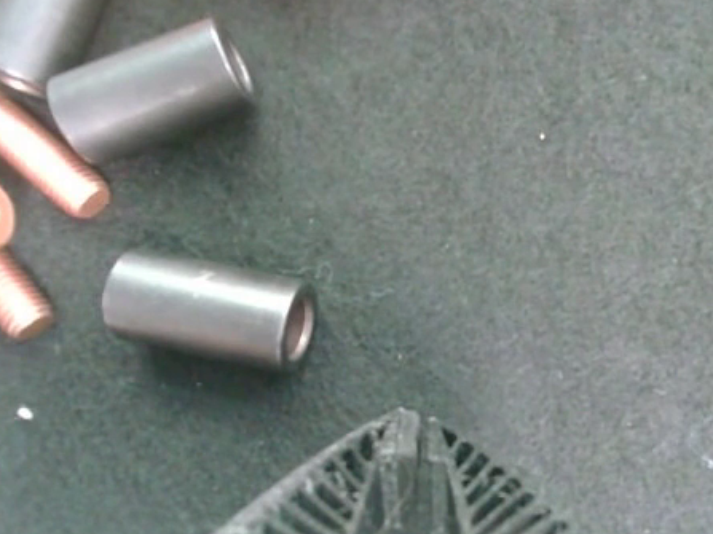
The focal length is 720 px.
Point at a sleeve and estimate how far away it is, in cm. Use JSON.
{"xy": [209, 308], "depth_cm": 13.4}
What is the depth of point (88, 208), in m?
0.150
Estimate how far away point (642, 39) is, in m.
0.149
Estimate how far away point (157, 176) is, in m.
0.153
